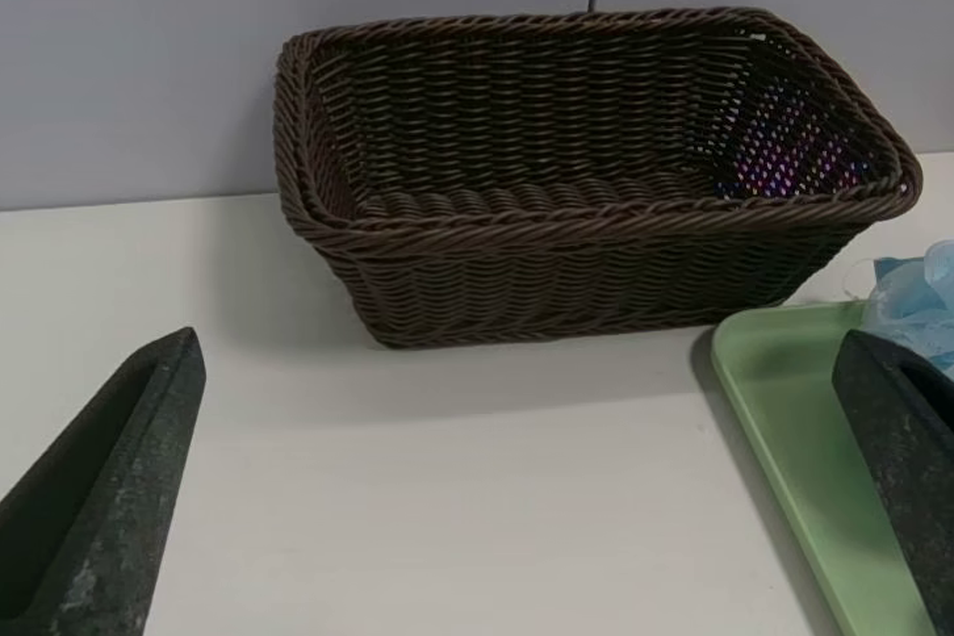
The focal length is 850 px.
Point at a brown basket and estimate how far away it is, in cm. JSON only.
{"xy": [564, 174], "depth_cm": 54.6}
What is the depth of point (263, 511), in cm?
37.6
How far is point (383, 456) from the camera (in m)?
0.40
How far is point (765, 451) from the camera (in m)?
0.38
